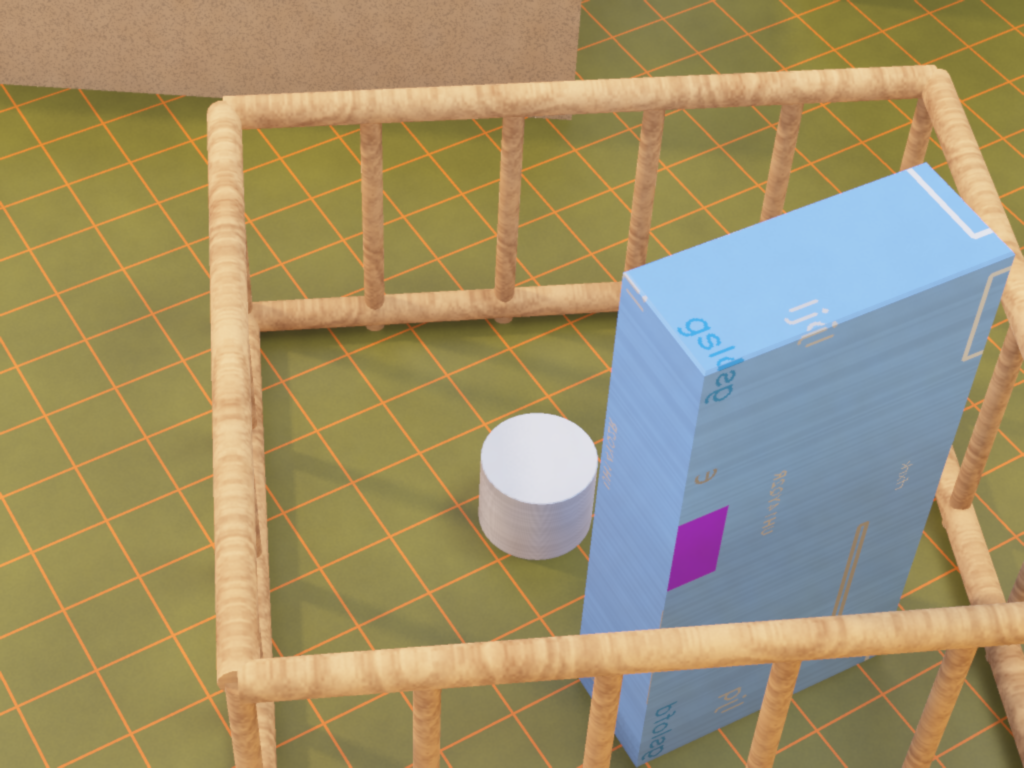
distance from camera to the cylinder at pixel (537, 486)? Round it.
63 cm.
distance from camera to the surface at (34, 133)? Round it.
78 cm.
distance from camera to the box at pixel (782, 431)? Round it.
50 cm.
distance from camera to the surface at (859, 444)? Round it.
52 cm.
